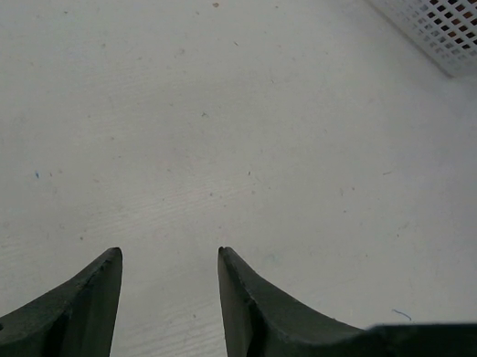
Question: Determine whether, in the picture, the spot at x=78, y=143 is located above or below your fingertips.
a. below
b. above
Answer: b

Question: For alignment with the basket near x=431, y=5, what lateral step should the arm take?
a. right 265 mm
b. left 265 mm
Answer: a

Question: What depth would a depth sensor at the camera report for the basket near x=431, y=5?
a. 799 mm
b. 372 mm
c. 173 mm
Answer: b

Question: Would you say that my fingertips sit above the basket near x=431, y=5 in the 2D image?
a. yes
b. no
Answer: b

